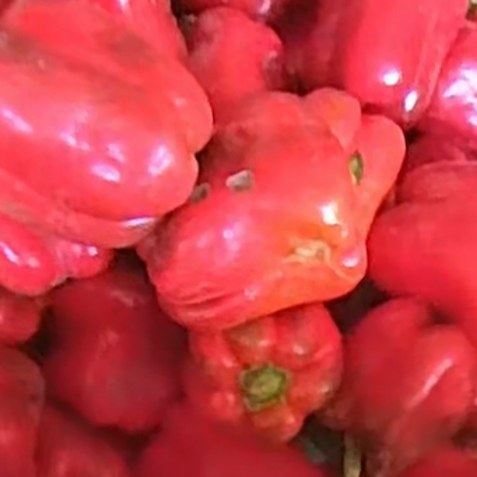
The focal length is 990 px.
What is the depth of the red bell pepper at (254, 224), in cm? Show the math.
Edges: (137, 247), (366, 247)
Physical size ≈ 11.2 cm
Size in pixels = 366 − 137 = 229 px
Depth = focal length × physical size ÷ size in pixels = 990 × 11.2 ÷ 229 = 48.4 cm
